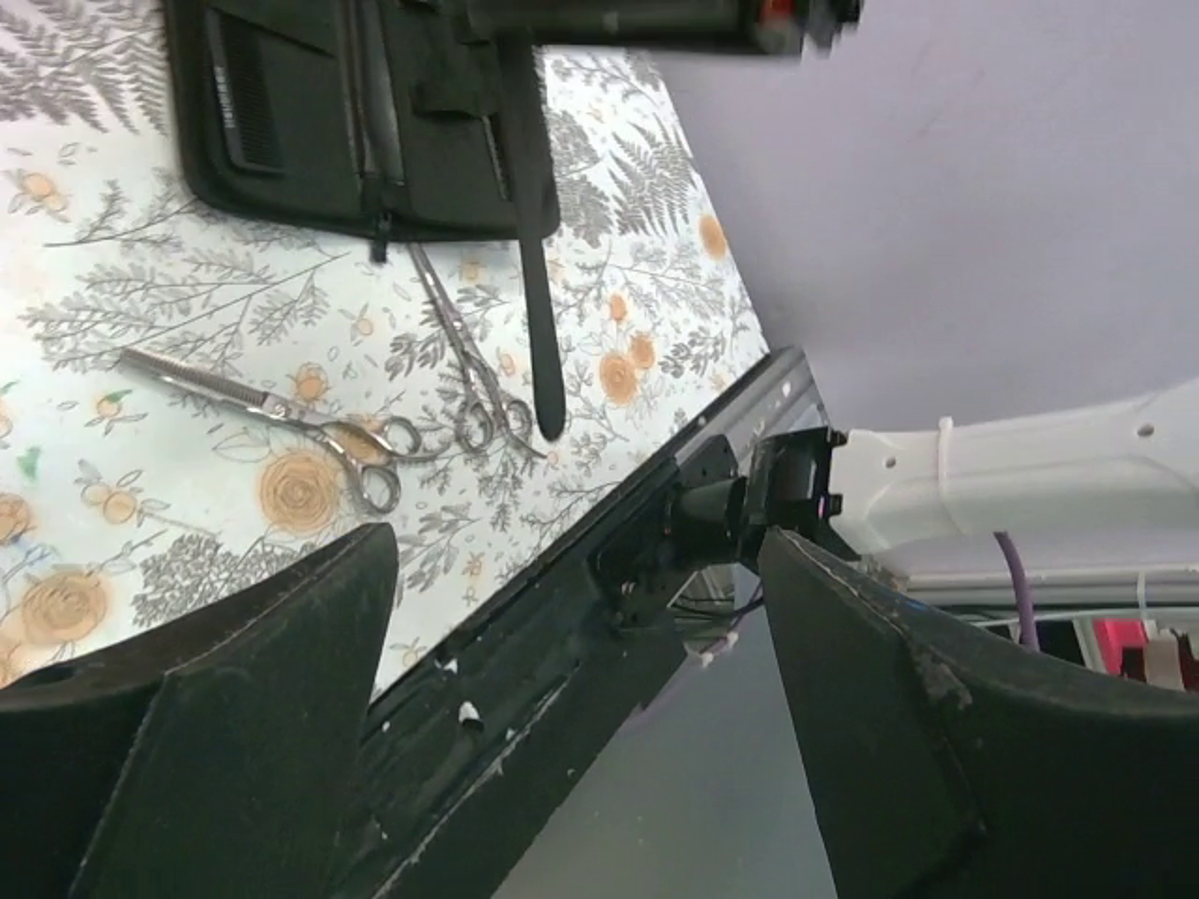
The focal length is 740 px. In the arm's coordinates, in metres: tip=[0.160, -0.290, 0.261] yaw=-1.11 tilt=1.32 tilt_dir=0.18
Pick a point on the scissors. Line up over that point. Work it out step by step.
Scissors: at (368, 454)
Spot straight below the gripper: (157, 618)
Gap right in the picture ≈ 0.085 m
Gap up in the picture ≈ 0.092 m
Picture right, in the arm's axes = (cos(yaw), sin(yaw)) = (cos(-1.11), sin(-1.11)) = (0.445, -0.896)
Picture up, in the arm's axes = (-sin(yaw), cos(yaw)) = (0.896, 0.445)
Move = gap right × picture right + gap up × picture up = 0.085 × (0.445, -0.896) + 0.092 × (0.896, 0.445) = (0.120, -0.035) m
Goal = tip + move = (0.160, -0.290) + (0.120, -0.035) = (0.280, -0.325) m
Distance to move = √(0.120² + (-0.035)²) = 0.125 m
Already lined up (within 0.02 m)? 0.125 ≥ 0.02, so no
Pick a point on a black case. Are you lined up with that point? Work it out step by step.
Black case: at (285, 92)
Spot straight below the gripper: (157, 618)
Gap right in the picture ≈ 0.005 m
Gap up in the picture ≈ 0.264 m
Picture right, in the arm's axes = (cos(yaw), sin(yaw)) = (cos(-1.11), sin(-1.11)) = (0.445, -0.896)
Picture up, in the arm's axes = (-sin(yaw), cos(yaw)) = (0.896, 0.445)
Move = gap right × picture right + gap up × picture up = 0.005 × (0.445, -0.896) + 0.264 × (0.896, 0.445) = (0.239, 0.113) m
Goal = tip + move = (0.160, -0.290) + (0.239, 0.113) = (0.399, -0.177) m
Distance to move = √(0.239² + 0.113²) = 0.264 m
Lined up (within 0.02 m)? 0.264 ≥ 0.02, so no
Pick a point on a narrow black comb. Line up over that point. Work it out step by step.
Narrow black comb: at (235, 42)
Spot straight below the gripper: (157, 618)
Gap right in the picture ≈ -0.023 m, ignoring height (the point only appears right of the landing spot because of the viewpoint)
Gap up in the picture ≈ 0.274 m
Picture right, in the arm's axes = (cos(yaw), sin(yaw)) = (cos(-1.11), sin(-1.11)) = (0.445, -0.896)
Picture up, in the arm's axes = (-sin(yaw), cos(yaw)) = (0.896, 0.445)
Move = gap right × picture right + gap up × picture up = -0.023 × (0.445, -0.896) + 0.274 × (0.896, 0.445) = (0.235, 0.143) m
Goal = tip + move = (0.160, -0.290) + (0.235, 0.143) = (0.395, -0.147) m
Distance to move = √(0.235² + 0.143²) = 0.275 m
Already lined up (within 0.02 m)? 0.275 ≥ 0.02, so no
